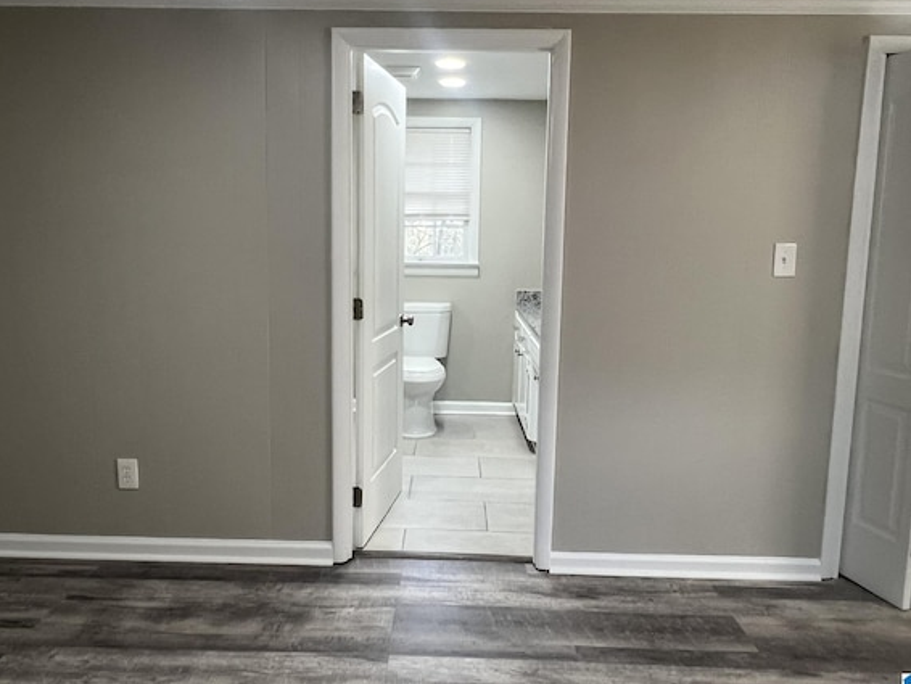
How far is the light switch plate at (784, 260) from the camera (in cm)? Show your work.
Edges: (786, 242), (783, 278)
Physical size ~ 13.6 cm
Size in pixels = sqrt((786 - 783)**2 + (278 - 242)**2) = 36 px
Focal length ~ 620 px
Distance from the camera = focal length * physical size / size in pixels = 620 * 13.6 / 36 = 234.2 cm
